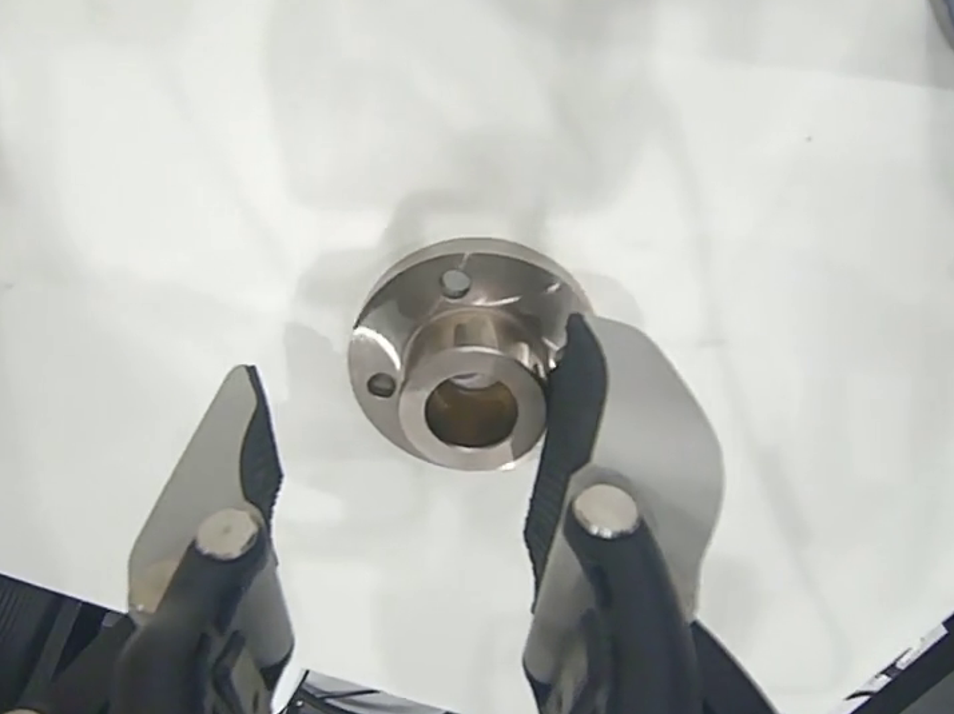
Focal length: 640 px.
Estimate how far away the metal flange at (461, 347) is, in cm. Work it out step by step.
Actual size ≈ 4.8 cm
Endpoints: (417, 458), (504, 240)
Size in the image = √((504 - 417)² + (458 - 240)²) = 235 px
Distance from the camera = focal length · actual size / size in the image = 640 · 4.8 / 235 = 13.1 cm
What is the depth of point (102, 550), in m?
0.198
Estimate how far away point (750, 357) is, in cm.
13.9
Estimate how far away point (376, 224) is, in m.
0.133
